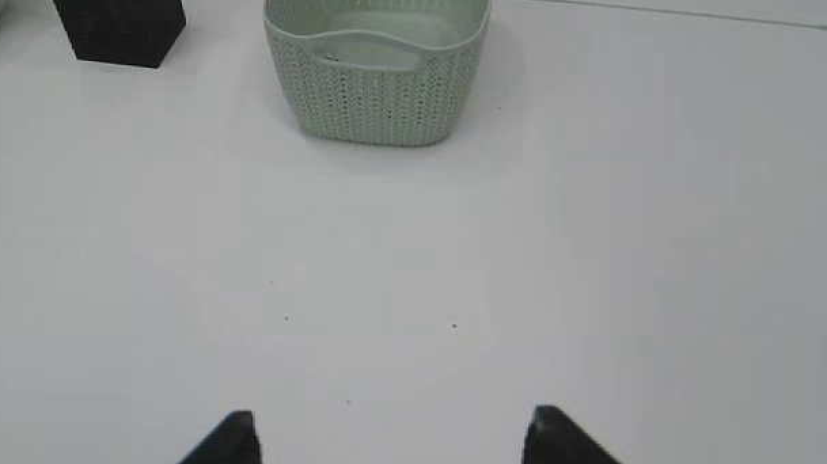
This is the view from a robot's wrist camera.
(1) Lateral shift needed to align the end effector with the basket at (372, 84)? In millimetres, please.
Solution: left 4
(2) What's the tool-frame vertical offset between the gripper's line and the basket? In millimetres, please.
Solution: up 13
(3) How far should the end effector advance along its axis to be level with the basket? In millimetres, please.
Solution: 359
